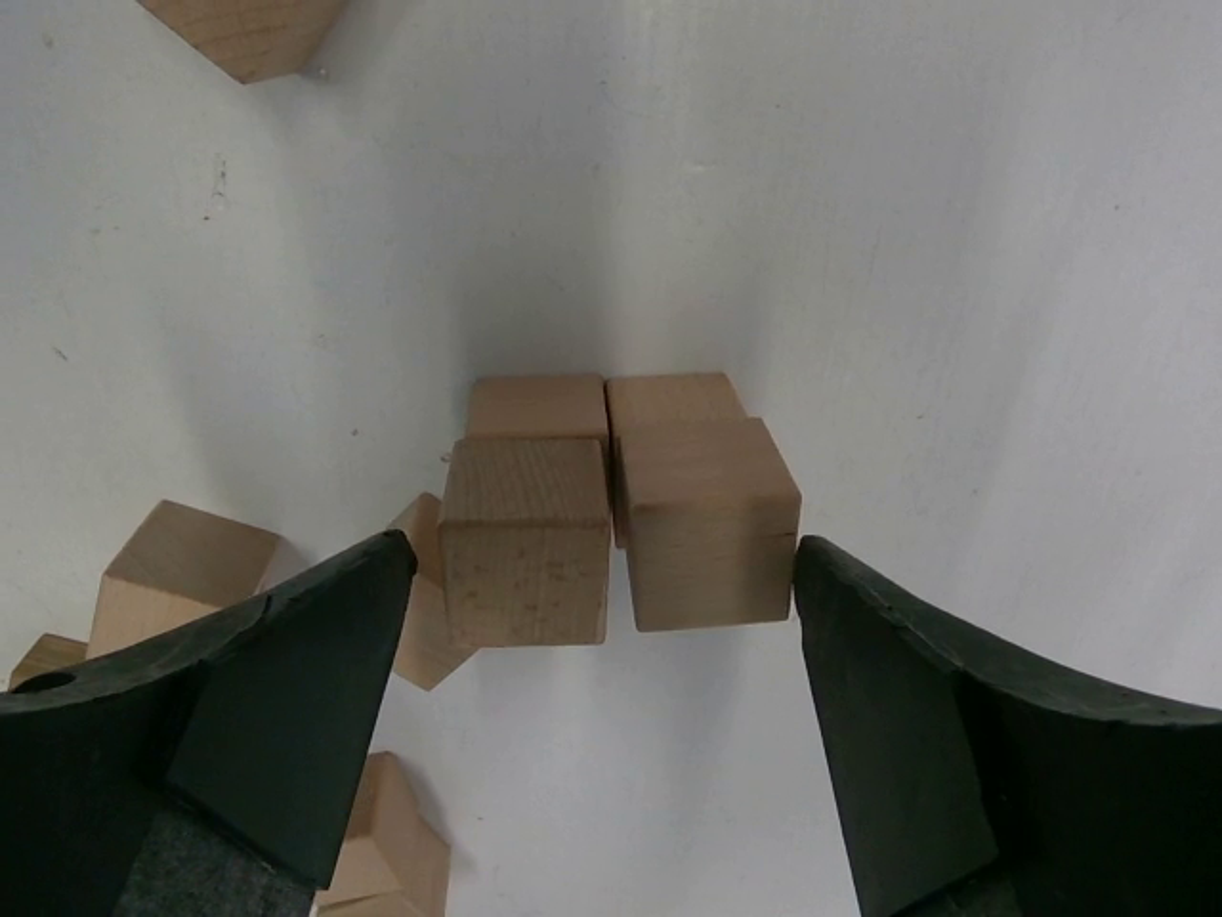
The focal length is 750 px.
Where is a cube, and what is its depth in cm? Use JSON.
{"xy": [524, 507], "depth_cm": 13.4}
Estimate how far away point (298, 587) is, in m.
0.110
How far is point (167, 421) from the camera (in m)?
0.177
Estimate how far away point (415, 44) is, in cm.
14.2
